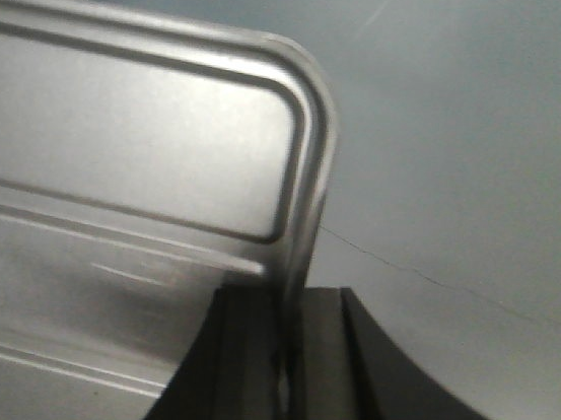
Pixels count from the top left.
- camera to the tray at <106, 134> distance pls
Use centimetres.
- 11.4 cm
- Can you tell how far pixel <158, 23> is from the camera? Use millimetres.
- 102 mm
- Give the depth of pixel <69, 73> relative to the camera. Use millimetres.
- 111 mm
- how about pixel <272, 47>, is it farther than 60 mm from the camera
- yes
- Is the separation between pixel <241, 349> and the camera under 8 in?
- yes
